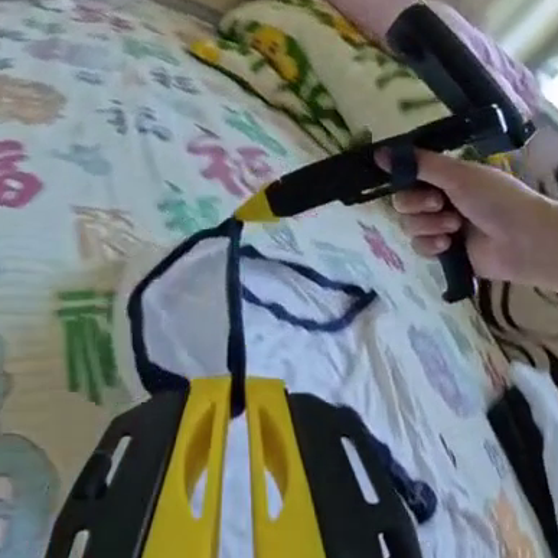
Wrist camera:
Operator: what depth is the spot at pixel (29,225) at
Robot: 30.2 centimeters
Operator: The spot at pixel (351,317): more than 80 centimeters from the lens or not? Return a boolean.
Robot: False
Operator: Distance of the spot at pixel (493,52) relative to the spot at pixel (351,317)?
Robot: 94.7 centimeters
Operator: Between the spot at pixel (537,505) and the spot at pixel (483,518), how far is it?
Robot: 19.8 centimeters
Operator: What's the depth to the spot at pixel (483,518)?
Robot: 39.2 centimeters
